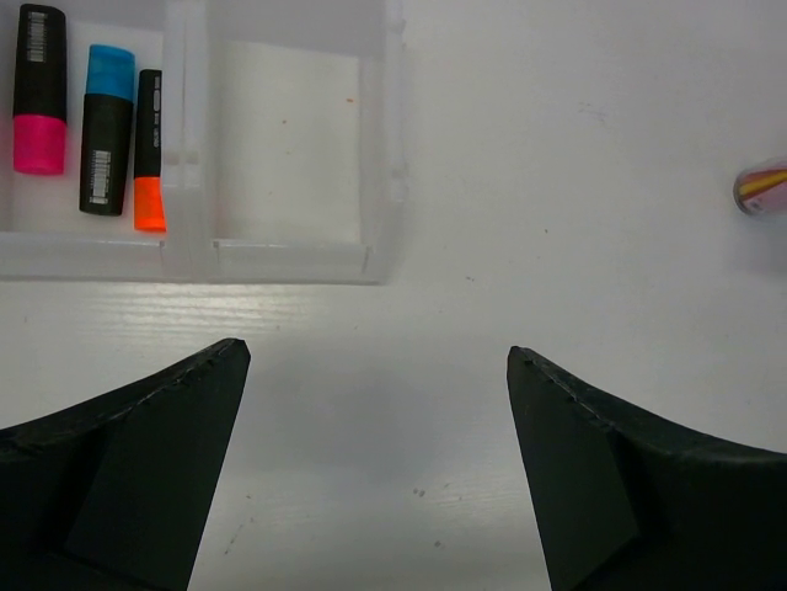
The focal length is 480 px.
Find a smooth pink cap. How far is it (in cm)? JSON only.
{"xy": [39, 136], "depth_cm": 28.4}
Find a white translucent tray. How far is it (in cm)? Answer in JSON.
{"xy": [283, 171], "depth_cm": 33.6}
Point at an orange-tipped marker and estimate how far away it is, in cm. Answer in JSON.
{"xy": [149, 206], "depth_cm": 29.7}
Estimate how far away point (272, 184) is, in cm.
33.3
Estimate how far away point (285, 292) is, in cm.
33.2
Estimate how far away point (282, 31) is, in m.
0.323
